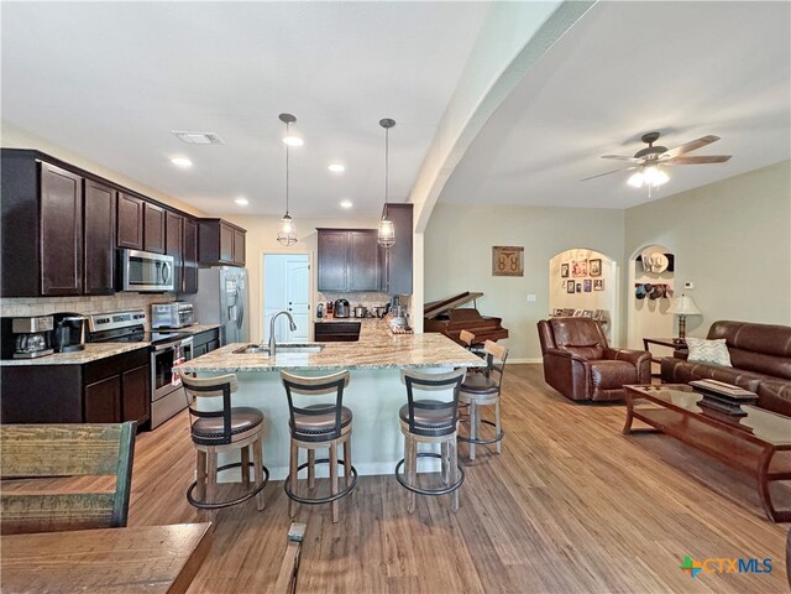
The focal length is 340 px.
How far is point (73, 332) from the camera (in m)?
2.873
